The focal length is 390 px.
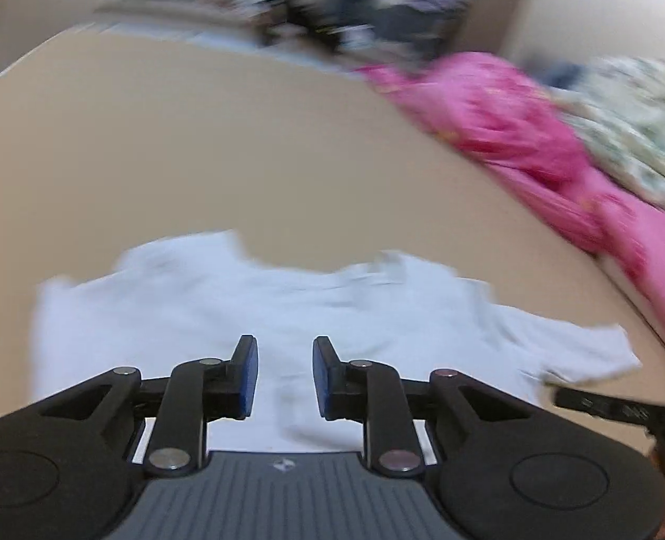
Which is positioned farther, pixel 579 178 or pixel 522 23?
pixel 522 23

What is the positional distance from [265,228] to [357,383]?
36.0 cm

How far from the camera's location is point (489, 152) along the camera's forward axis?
3.453 ft

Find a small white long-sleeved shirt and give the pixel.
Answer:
(271, 298)

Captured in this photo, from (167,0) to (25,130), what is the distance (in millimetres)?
1629

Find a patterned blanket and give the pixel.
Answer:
[650, 131]

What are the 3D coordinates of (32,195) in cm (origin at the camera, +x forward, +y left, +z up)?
(32.3, 32.1, 7.8)

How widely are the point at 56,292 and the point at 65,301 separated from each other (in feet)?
0.05

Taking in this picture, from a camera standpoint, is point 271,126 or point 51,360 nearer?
point 51,360

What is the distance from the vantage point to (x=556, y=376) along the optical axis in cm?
42.1

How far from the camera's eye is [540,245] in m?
0.80

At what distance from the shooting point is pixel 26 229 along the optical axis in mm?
289

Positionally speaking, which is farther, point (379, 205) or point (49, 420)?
point (379, 205)

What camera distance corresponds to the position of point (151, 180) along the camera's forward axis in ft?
1.40

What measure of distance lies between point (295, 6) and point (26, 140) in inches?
67.59

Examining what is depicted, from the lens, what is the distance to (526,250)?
732 millimetres

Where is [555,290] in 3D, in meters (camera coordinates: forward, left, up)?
(0.645, -0.418, -0.043)

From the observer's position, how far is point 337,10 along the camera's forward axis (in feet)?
6.28

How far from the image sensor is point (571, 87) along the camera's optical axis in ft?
4.15
